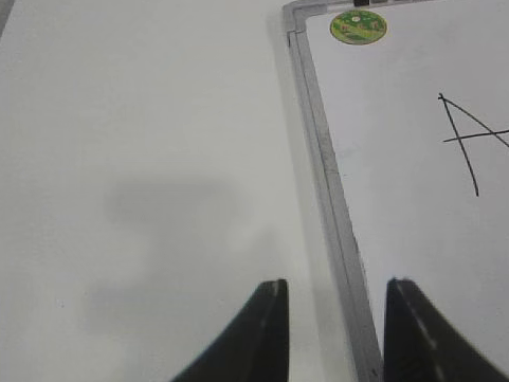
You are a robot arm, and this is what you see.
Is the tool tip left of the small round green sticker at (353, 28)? Yes.
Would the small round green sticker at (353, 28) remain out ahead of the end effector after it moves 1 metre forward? No.
